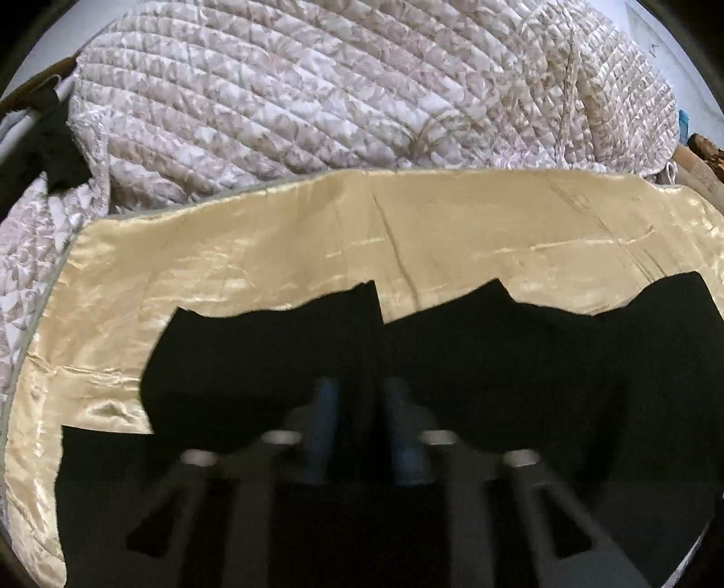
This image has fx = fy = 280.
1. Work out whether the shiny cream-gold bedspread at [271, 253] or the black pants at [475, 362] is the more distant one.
The shiny cream-gold bedspread.
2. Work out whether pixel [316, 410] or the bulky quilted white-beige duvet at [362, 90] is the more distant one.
The bulky quilted white-beige duvet at [362, 90].
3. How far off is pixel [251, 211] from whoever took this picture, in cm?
About 27.9 centimeters.
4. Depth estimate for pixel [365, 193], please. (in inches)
About 10.6 inches.
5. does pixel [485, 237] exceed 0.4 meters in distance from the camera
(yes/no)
No.
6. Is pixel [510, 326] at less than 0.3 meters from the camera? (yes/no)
Yes.
